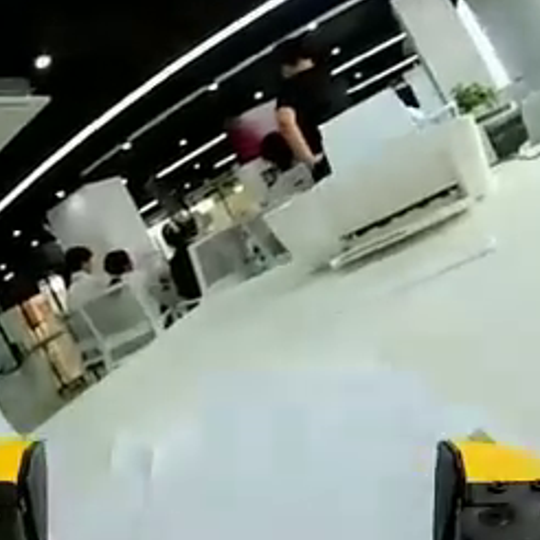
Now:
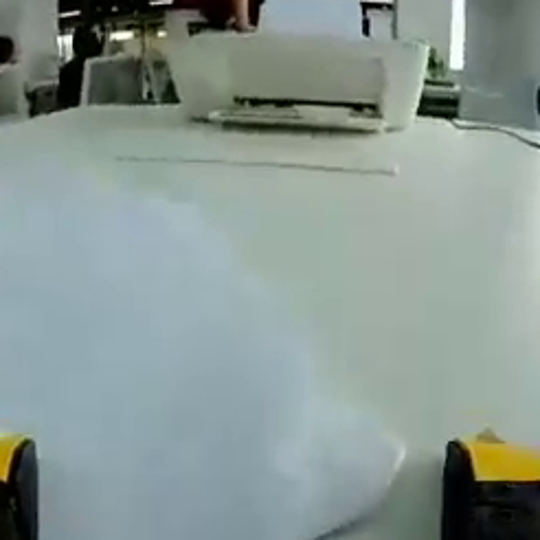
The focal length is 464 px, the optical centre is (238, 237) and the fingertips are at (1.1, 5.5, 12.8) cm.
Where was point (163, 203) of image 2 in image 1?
[337, 360]
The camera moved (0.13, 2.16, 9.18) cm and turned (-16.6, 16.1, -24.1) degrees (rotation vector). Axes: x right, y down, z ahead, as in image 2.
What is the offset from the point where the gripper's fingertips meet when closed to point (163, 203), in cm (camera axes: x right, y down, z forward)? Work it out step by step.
Same point in image 1: (337, 360)
Lens distortion: too large to triangulate
Depth ≈ 34.0 cm
Right of the camera = (x - centre x) · depth / focal length = (163 - 238) · 34.0 / 464 = -5.5 cm
Down from the camera = (y - centre y) · depth / focal length = (203 - 237) · 34.0 / 464 = -2.5 cm
Offset = (right, down, depth) - fingertips = (-5.5, -2.5, 34.0) - (1.1, 5.5, 12.8) = (-6.6, -8.0, 21.2) cm
Would the fingertips close on that exact spot? no
